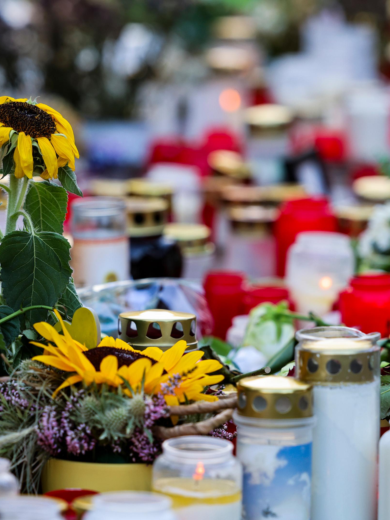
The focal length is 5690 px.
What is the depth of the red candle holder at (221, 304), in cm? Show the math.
Edges: (224, 270), (221, 339)
Actual span ~ 6.1 cm
Span in the image = sqrt((224 - 221)**2 + (339 - 270)**2) = 69 px
Distance = focal length * actual span / span in the image = 5690 * 6.1 / 69 = 503.0 cm
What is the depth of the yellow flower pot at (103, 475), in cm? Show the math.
Edges: (41, 475), (151, 475)
Actual span ~ 8.6 cm
Span in the image = 151 - 41 = 110 px
Distance = focal length * actual span / span in the image = 5690 * 8.6 / 110 = 444.9 cm
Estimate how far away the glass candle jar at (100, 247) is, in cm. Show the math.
Edges: (98, 196), (101, 283)
Actual span ~ 7.6 cm
Span in the image = sqrt((101 - 98)**2 + (283 - 196)**2) = 87 px
Distance = focal length * actual span / span in the image = 5690 * 7.6 / 87 = 497.1 cm
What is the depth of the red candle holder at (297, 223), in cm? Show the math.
Edges: (276, 271), (336, 218)
Actual span ~ 7.8 cm
Span in the image = sqrt((336 - 276)**2 + (271 - 218)**2) = 80 px
Distance = focal length * actual span / span in the image = 5690 * 7.8 / 80 = 554.8 cm
